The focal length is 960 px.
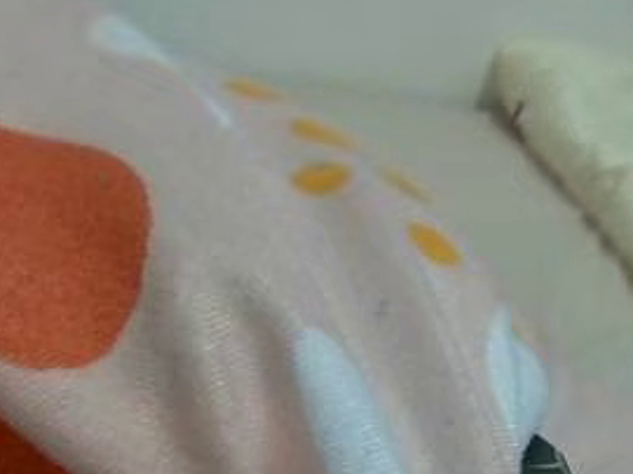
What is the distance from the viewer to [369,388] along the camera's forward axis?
2.70 inches

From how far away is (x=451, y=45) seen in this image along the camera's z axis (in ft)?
3.081

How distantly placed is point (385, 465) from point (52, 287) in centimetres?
2.6

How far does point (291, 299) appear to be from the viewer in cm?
7.2

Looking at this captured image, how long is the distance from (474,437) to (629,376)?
629 millimetres

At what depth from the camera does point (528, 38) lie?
0.962m

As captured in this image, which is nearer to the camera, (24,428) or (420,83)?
(24,428)

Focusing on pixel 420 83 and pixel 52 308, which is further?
pixel 420 83

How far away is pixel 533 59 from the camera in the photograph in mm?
952

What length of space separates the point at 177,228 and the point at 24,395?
0.017 m

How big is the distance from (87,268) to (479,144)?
0.862m

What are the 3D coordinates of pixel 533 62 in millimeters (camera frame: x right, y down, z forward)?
(215, -172, 950)

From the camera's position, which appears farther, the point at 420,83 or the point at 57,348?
the point at 420,83

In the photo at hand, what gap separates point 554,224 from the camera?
2.693 feet

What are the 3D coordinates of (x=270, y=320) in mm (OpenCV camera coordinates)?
(-3, 6, 70)

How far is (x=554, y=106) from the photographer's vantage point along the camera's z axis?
2.983ft

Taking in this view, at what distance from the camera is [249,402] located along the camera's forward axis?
6.6 centimetres

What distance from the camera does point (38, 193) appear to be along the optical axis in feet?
0.239

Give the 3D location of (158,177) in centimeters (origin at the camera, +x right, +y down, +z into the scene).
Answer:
(-1.2, -0.5, 7.9)

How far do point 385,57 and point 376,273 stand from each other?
0.861 metres

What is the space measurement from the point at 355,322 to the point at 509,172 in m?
0.825
